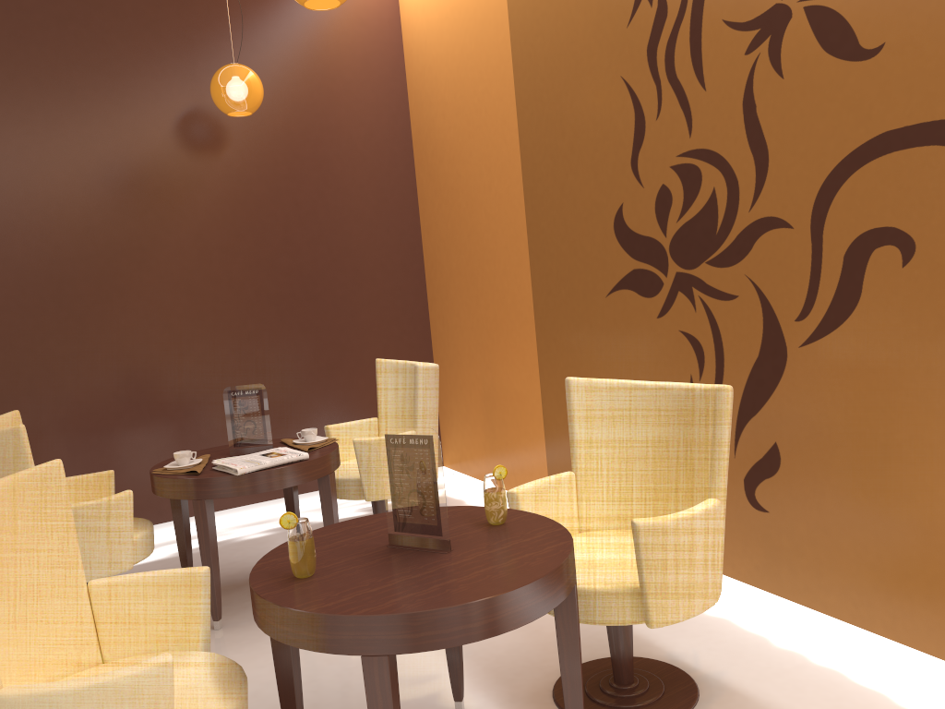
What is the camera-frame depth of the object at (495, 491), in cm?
240.9
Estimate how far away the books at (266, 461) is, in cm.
368.3
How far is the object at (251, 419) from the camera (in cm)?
395.1
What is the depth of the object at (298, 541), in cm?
209.7
